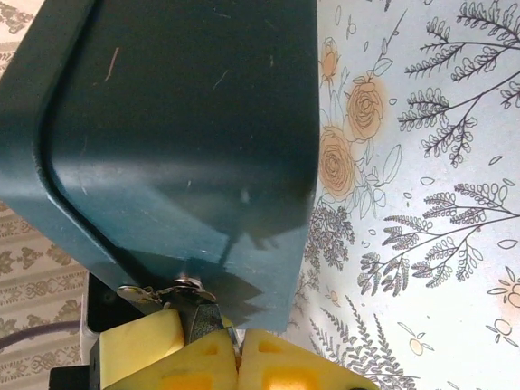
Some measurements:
Looking at the image, is the small metal clasp to the left or to the right of the gripper's fingertips? Format: JSON
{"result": "left"}
Quick one: is the small metal clasp closer to the lens than the blue box at (185, 136), or farther? Format: JSON
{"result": "farther"}
Is the gripper located left or right of the blue box at (185, 136) in the camera view? Format: JSON
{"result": "right"}
